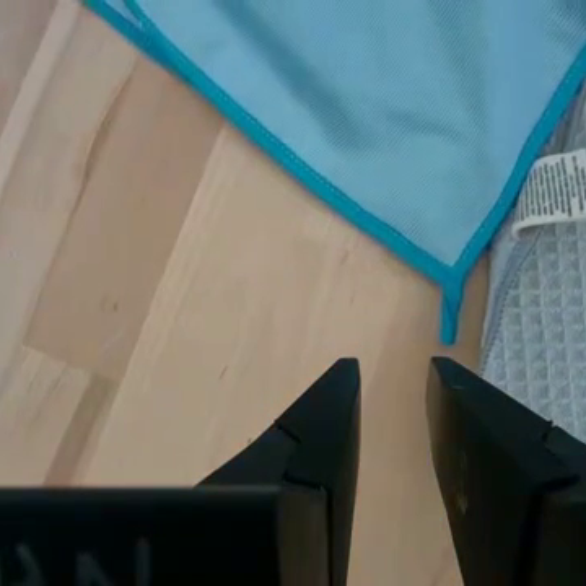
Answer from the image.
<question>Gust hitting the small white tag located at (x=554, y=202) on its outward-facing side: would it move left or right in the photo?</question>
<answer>left</answer>
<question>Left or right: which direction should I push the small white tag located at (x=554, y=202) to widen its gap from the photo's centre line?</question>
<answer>right</answer>
